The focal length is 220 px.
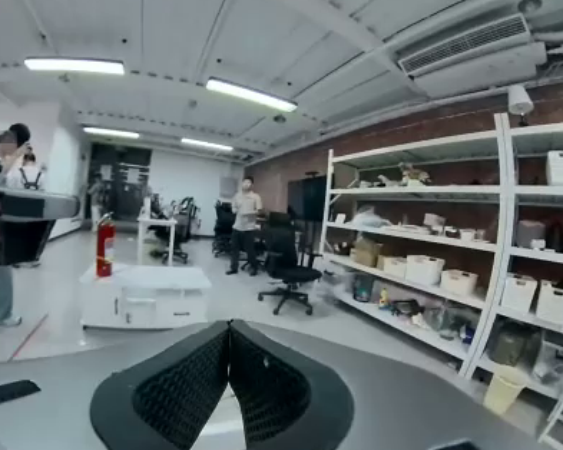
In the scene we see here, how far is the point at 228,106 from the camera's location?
3.367 m

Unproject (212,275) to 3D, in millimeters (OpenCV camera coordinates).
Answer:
(-1006, 773, 3083)

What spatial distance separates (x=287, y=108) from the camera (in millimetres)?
2699

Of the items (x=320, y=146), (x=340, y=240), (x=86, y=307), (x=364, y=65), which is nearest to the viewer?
(x=86, y=307)

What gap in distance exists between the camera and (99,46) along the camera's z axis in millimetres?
1479

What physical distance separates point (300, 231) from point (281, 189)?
1.250 meters

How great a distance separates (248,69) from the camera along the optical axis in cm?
235.4

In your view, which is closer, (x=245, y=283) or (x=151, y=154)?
(x=245, y=283)

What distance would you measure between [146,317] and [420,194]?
2.720 metres

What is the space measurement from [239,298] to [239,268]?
131.9 cm

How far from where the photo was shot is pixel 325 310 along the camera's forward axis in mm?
2492

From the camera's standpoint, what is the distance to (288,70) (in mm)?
2391

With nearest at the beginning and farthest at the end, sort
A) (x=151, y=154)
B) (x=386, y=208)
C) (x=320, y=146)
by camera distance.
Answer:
(x=386, y=208), (x=320, y=146), (x=151, y=154)

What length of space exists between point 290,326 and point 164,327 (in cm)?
114.3

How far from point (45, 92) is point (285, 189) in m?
5.108

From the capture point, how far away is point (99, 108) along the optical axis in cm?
296.3

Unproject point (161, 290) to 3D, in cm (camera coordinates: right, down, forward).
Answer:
(-87.8, 50.1, 141.7)

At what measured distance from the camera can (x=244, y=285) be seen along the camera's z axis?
9.457 feet

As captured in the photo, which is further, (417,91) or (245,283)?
(245,283)

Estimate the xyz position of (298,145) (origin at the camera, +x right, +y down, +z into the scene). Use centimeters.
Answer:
(38.4, -160.9, 432.9)

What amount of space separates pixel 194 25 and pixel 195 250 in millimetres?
4072

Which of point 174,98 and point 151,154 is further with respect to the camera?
point 151,154

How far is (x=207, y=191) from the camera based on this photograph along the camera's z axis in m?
5.606
